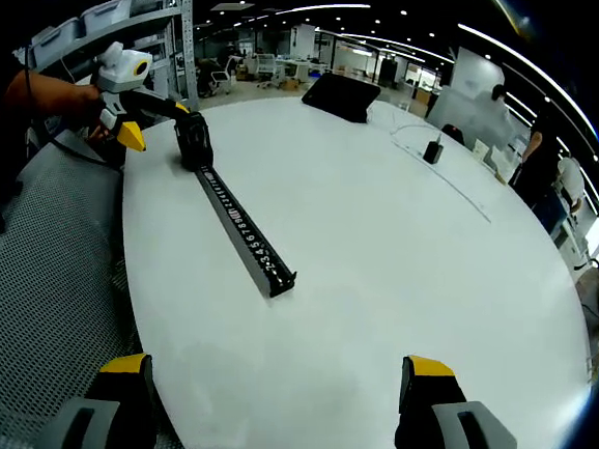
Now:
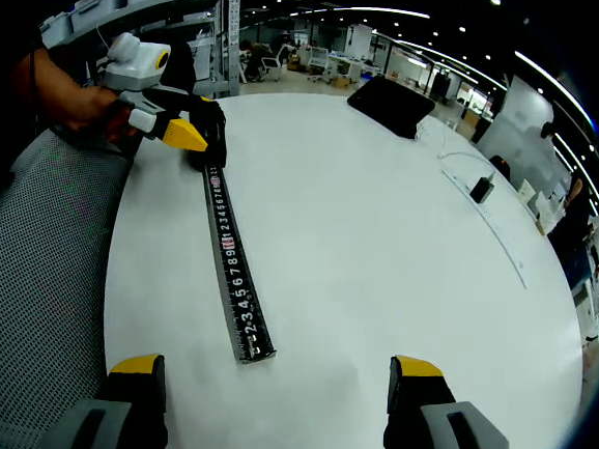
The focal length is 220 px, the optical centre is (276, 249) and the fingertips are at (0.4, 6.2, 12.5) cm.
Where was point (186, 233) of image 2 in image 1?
[192, 228]
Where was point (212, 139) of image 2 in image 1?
[201, 144]
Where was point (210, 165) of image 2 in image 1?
[201, 165]
